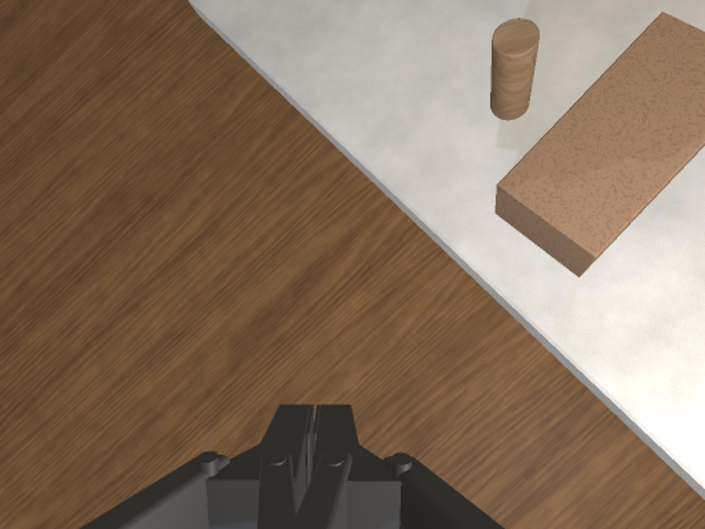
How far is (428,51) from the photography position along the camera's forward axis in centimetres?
35.2

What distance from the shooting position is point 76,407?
106.3 cm

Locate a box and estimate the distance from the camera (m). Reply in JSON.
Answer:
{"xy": [612, 148], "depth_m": 0.253}

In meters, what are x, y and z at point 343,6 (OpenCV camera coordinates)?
(-0.007, -0.212, 0.385)

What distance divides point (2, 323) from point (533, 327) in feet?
4.415

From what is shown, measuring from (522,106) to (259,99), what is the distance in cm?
96.5

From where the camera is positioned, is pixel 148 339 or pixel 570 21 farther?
pixel 148 339

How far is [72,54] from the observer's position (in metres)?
1.384

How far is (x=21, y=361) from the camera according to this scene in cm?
113.7

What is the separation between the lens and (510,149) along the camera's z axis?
315mm

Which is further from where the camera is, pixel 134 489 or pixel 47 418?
pixel 47 418

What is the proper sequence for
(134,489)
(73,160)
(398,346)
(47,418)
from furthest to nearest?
(73,160)
(47,418)
(134,489)
(398,346)

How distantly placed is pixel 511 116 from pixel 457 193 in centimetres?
6.3

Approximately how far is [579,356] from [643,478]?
656 millimetres

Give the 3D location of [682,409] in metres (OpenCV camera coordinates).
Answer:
(0.177, 0.078, 0.252)

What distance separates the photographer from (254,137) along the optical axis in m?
1.133

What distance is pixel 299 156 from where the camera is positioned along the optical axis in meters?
1.084

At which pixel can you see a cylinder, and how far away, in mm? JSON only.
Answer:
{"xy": [512, 68], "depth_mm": 270}

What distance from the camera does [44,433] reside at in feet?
3.499
